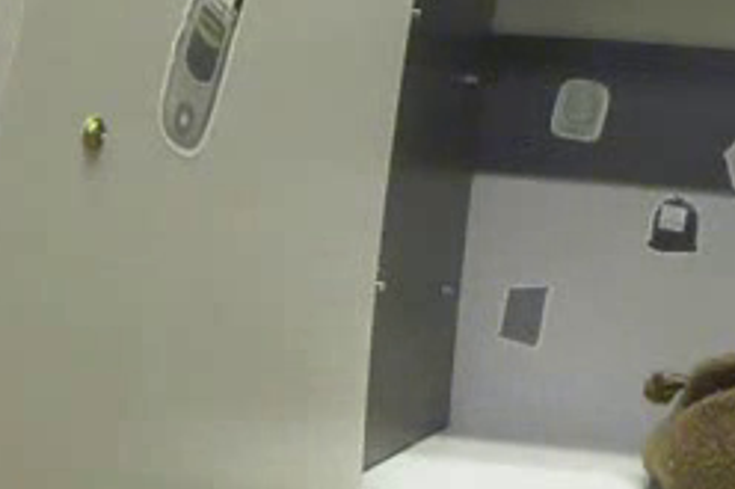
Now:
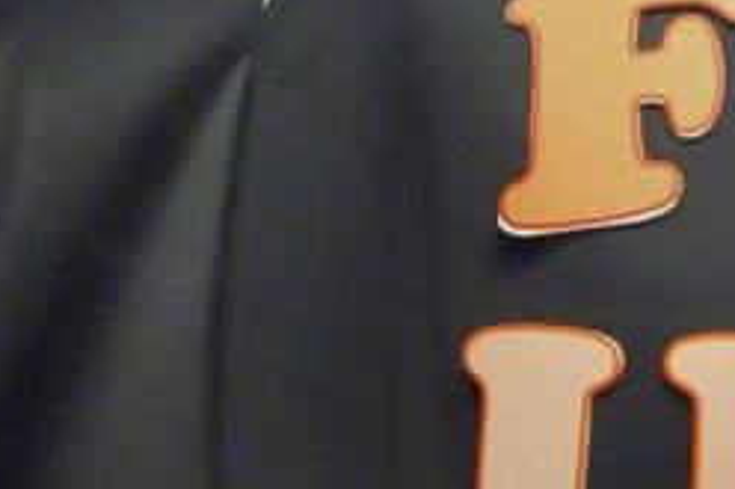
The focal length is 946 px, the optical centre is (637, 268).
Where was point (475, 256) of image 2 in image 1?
hidden
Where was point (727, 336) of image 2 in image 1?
hidden
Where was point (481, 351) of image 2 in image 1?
hidden
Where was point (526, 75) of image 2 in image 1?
out of view
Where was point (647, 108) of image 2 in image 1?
out of view
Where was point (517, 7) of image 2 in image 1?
out of view
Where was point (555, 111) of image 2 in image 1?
out of view
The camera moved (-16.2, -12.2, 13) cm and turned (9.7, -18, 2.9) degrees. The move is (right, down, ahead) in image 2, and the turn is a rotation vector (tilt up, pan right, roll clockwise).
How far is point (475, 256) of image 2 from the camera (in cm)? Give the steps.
In image 1: hidden, so can't triangulate
Depth ≈ 93.1 cm
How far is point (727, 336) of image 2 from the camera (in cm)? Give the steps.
In image 1: hidden, so can't triangulate
Depth ≈ 84.6 cm
